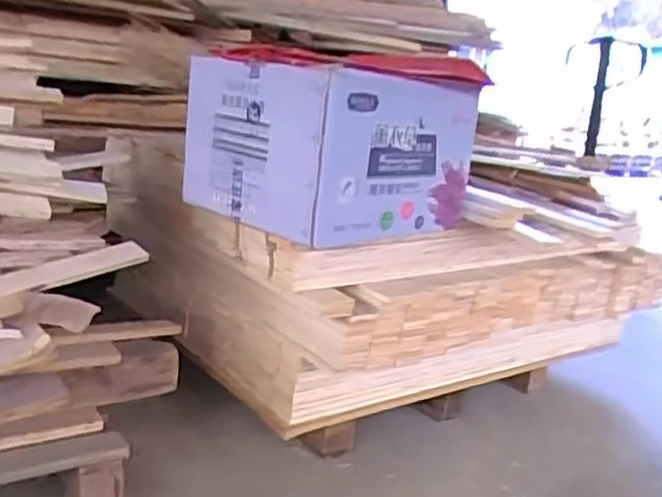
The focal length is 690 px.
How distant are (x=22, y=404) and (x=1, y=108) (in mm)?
514

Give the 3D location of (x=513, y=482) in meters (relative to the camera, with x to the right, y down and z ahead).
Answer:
(0.412, 0.528, 1.564)

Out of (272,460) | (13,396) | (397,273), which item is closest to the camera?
(13,396)

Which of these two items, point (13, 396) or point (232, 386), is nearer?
point (13, 396)

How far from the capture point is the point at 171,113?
2.365 meters

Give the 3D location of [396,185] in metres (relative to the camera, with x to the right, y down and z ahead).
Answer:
(0.120, -0.116, 1.280)

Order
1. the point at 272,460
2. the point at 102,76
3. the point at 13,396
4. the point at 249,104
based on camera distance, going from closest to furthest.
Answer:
1. the point at 13,396
2. the point at 249,104
3. the point at 272,460
4. the point at 102,76

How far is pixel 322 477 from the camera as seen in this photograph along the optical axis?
151.9 centimetres

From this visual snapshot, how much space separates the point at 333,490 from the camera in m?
1.459

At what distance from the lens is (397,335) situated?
1.353 metres

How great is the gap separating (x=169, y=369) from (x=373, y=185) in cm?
57.5

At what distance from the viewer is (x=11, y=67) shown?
1.310 metres

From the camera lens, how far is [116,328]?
134.3cm

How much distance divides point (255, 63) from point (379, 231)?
374mm

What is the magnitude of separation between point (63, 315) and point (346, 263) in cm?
50.8

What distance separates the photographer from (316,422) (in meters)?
1.465

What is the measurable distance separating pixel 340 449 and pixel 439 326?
0.398 m

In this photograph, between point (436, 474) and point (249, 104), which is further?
point (436, 474)

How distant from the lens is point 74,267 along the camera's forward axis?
47.16 inches

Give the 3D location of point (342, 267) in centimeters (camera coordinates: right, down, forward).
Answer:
(2.1, 3.6, 130.5)

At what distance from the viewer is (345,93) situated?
46.09 inches

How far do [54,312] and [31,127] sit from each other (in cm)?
37.3

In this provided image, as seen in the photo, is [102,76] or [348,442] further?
[102,76]
